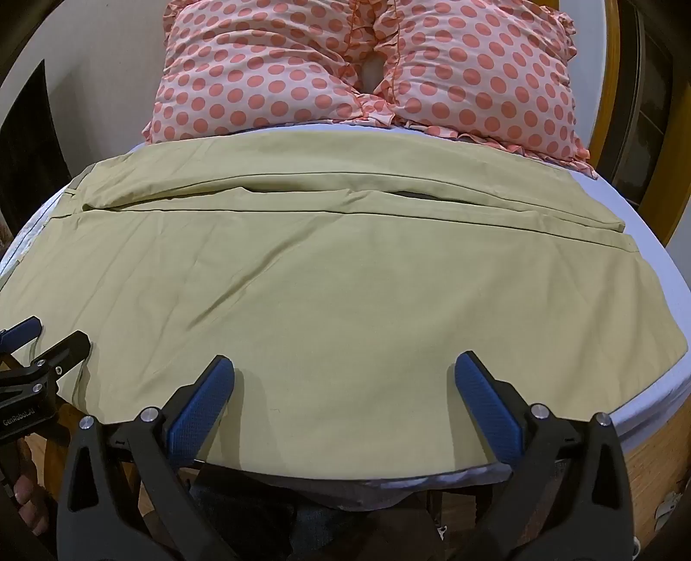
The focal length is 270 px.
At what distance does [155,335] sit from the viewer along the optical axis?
126mm

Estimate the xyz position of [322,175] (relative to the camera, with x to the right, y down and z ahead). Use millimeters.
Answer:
(-19, -95, 225)

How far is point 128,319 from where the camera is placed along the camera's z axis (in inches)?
5.19

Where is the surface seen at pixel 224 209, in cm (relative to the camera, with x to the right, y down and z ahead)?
(-10.3, -6.3, 20.6)

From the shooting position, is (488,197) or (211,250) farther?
(488,197)

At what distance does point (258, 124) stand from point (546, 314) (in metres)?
0.472

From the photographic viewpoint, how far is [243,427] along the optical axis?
0.318ft

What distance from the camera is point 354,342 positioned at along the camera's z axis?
0.126 m

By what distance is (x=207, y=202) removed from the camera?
0.216 metres

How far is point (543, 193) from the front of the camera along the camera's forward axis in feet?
0.776

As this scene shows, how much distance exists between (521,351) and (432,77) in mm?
420

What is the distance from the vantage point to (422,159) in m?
0.252

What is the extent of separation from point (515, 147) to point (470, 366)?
1.441 feet

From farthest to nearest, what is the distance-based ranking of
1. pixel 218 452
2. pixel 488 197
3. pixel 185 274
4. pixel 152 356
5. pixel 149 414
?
pixel 488 197, pixel 185 274, pixel 152 356, pixel 218 452, pixel 149 414

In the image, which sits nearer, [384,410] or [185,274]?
[384,410]

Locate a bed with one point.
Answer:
(654, 260)

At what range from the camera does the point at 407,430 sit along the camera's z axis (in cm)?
9.7

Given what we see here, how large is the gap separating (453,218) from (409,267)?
72 millimetres
